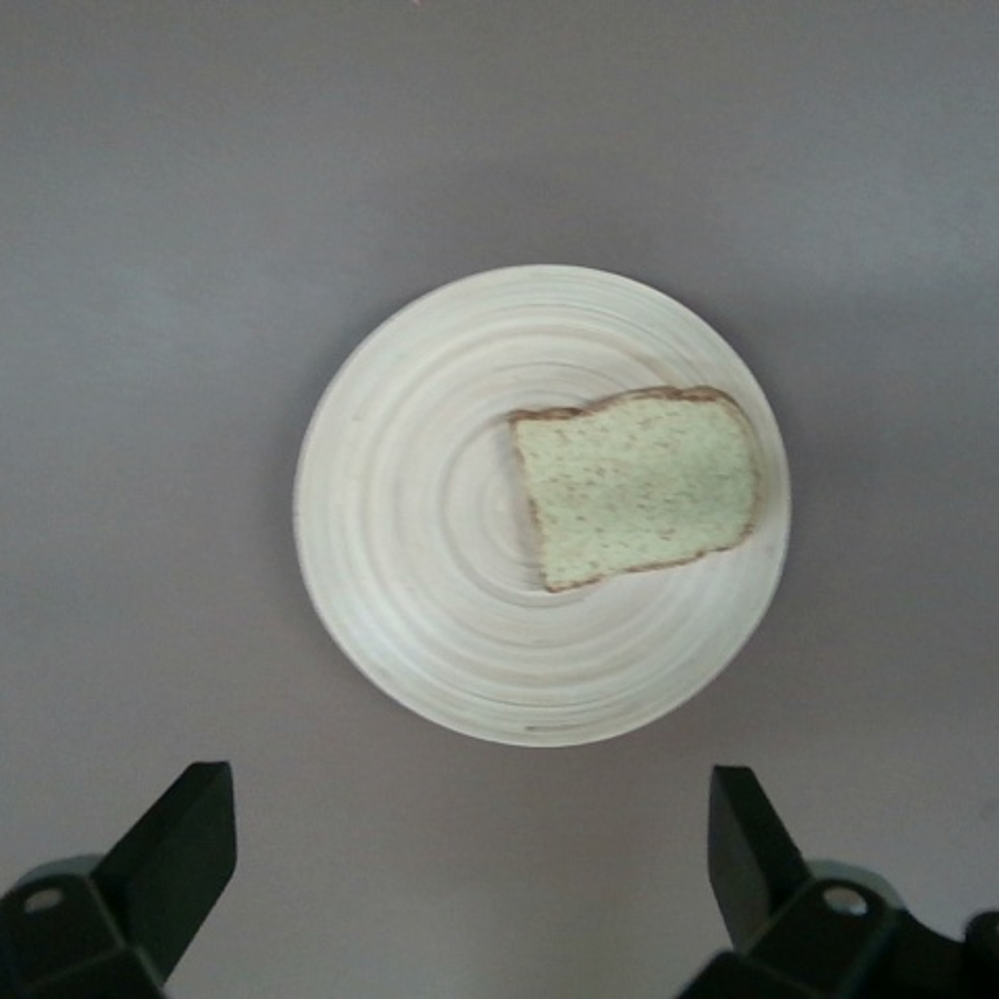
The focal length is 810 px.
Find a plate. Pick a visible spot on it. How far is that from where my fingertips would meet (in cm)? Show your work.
Where the fingertips would meet: at (472, 813), depth ≈ 16.4 cm
Plate: at (413, 515), depth ≈ 51.6 cm
Ahead = object depth - fingertip depth = 51.6 - 16.4 = 35.2 cm
Right of the fingertips ≈ -6.0 cm
Down from the fingertips ≈ -5.8 cm
Total distance = √(ahead² + right² + down²) = √(35.2² + (-6.0)² + (-5.8)²) = 36.2 cm
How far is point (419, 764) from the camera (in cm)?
57.3
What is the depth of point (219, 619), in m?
0.540
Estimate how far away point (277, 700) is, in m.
0.555
